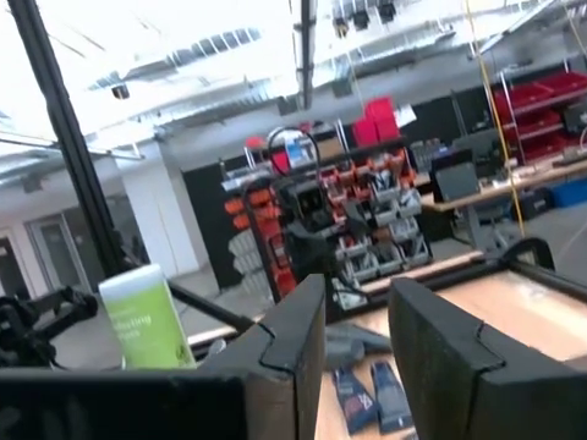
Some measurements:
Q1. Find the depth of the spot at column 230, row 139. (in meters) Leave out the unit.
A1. 4.60

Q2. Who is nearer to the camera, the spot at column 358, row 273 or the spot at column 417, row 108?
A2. spot at column 358, row 273

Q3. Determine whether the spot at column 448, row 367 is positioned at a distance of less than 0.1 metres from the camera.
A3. yes

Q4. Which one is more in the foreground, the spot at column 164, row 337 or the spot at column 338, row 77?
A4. spot at column 164, row 337

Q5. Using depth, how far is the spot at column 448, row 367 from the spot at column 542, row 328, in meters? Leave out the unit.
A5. 0.54

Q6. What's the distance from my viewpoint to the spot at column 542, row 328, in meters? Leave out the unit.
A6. 0.50

